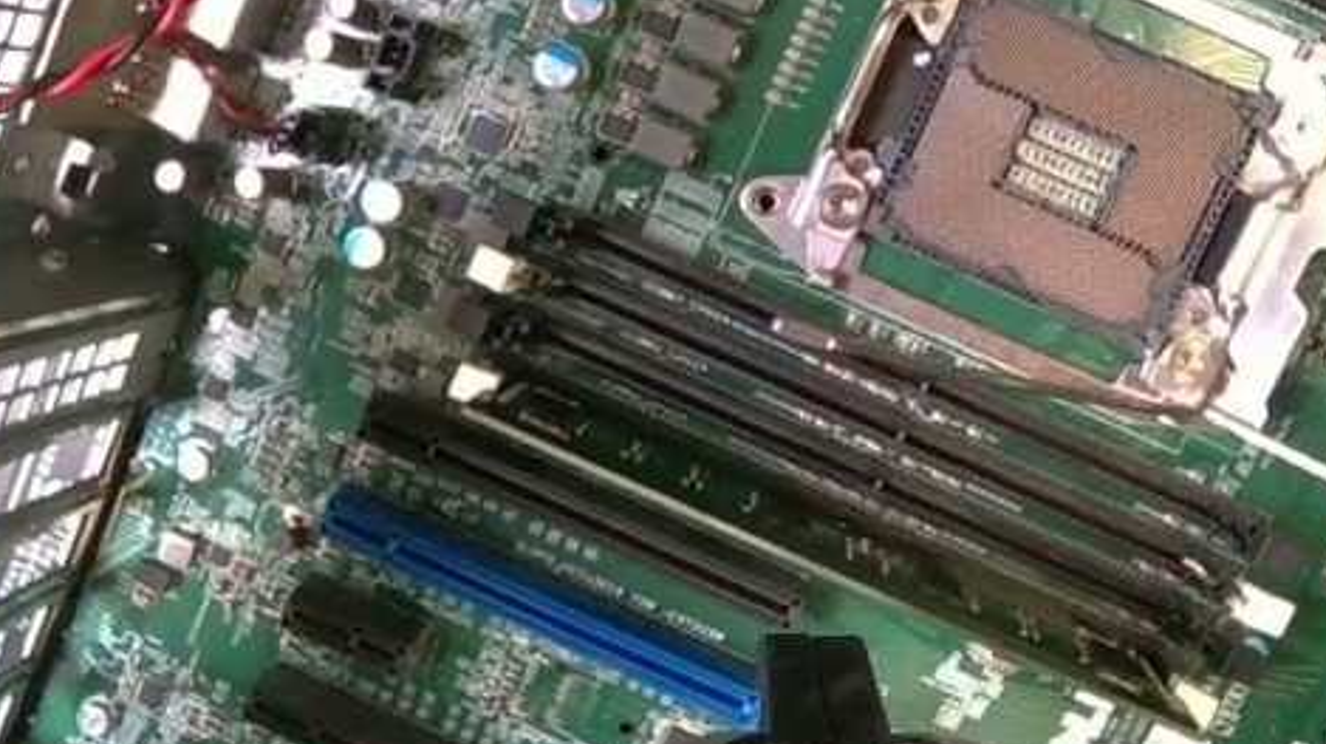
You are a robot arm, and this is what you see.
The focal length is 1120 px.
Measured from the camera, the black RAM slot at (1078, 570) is 20.8 cm away.
